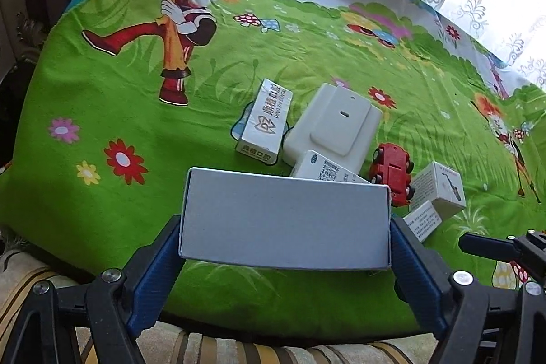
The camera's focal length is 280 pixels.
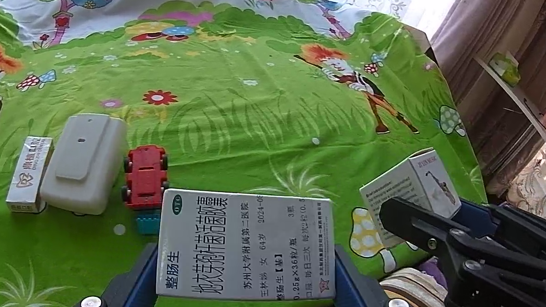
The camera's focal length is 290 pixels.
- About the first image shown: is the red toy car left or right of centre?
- right
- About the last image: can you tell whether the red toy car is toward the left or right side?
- left
